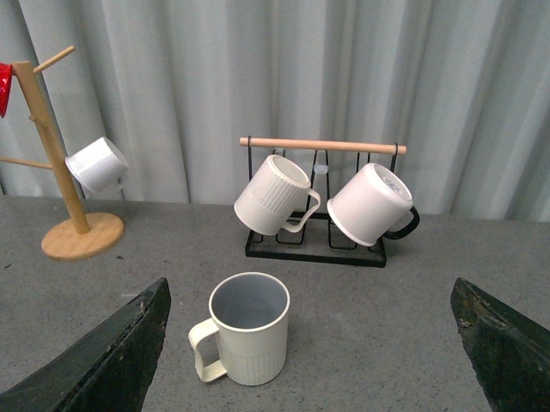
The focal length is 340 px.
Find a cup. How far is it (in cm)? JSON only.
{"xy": [249, 304], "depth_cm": 41.0}
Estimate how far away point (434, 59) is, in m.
0.574
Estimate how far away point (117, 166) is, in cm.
54.3
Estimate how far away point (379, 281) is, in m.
0.511
